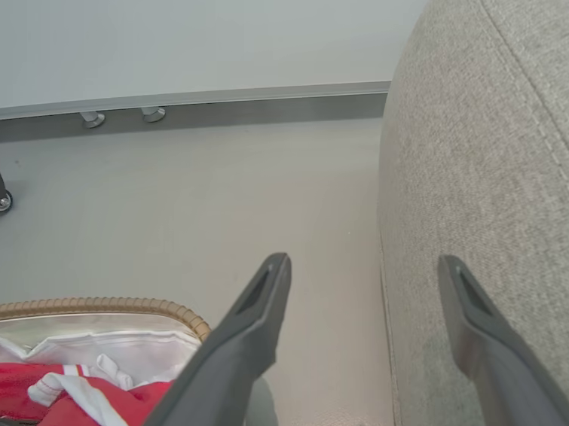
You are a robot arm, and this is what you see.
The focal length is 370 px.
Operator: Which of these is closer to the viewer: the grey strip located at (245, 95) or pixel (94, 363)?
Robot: pixel (94, 363)
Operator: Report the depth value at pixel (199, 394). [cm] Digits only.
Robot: 7
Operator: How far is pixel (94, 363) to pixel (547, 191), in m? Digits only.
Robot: 0.37
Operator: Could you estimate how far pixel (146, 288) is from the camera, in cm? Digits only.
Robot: 48
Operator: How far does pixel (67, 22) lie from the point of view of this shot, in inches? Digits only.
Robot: 21
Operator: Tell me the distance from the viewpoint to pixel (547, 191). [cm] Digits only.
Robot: 10
